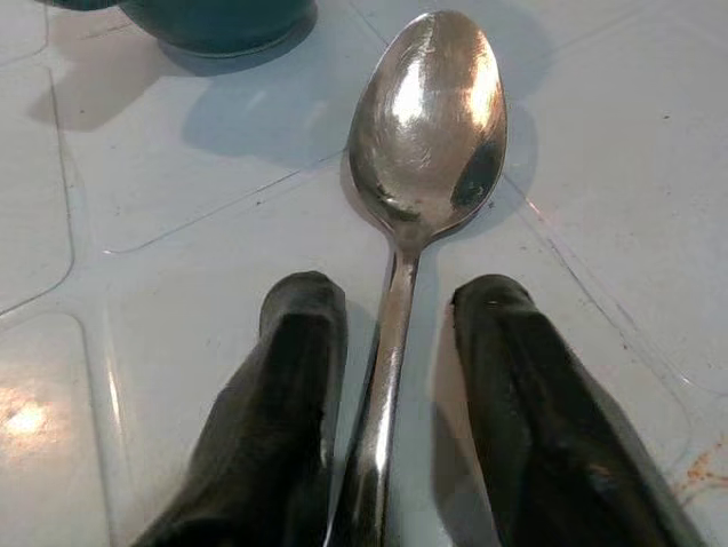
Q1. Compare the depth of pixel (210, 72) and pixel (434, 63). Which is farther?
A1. pixel (210, 72)

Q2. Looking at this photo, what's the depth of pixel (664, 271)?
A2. 11.6 cm

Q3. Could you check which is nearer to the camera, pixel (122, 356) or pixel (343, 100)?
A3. pixel (122, 356)

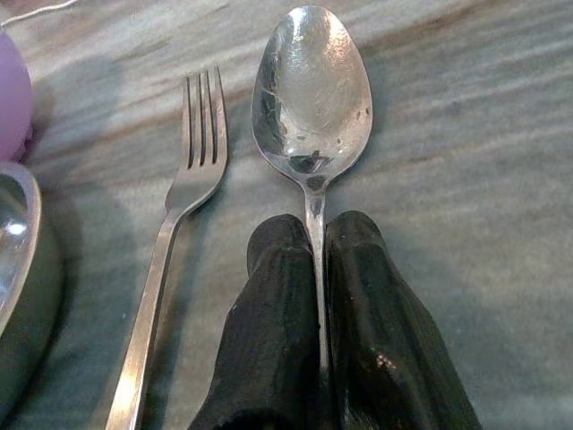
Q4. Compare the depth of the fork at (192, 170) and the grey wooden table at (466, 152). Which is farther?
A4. the fork

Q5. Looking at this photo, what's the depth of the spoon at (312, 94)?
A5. 12.0 cm

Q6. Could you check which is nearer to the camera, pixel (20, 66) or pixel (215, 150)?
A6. pixel (215, 150)

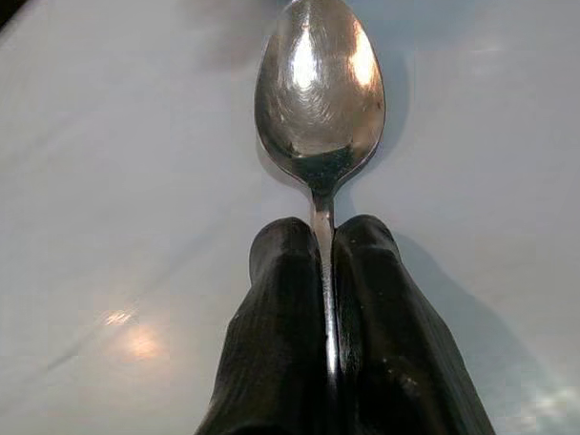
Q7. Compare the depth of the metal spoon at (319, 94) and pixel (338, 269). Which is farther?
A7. the metal spoon at (319, 94)

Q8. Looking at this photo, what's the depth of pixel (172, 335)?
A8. 10.6 cm

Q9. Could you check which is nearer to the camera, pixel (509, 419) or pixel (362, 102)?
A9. pixel (509, 419)

